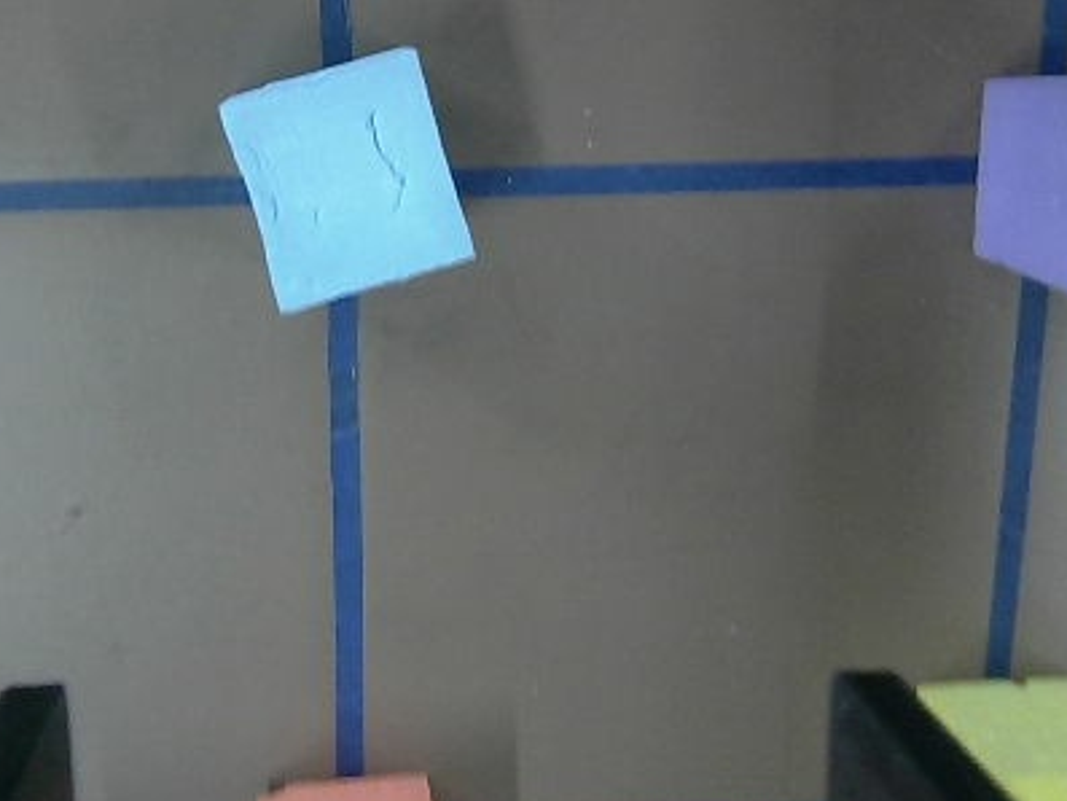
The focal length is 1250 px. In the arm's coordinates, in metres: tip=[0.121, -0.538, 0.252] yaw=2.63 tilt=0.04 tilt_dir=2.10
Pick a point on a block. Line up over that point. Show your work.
Block: at (339, 154)
Where the gripper would land: (358, 325)
Gap right in the image ≈ -0.006 m
Gap up in the image ≈ 0.061 m
Image right, in the arm's axes = (cos(yaw), sin(yaw)) = (cos(2.63), sin(2.63)) = (-0.872, 0.490)
Image up, in the arm's axes = (-sin(yaw), cos(yaw)) = (-0.490, -0.872)
Move = gap right × image right + gap up × image up = -0.006 × (-0.872, 0.490) + 0.061 × (-0.490, -0.872) = (-0.025, -0.056) m
Target = tip + move = (0.121, -0.538) + (-0.025, -0.056) = (0.096, -0.594) m
Length of the move = √((-0.025)² + (-0.056)²) = 0.061 m
Lined up before moving (within 0.02 m)? 0.061 ≥ 0.02, so no
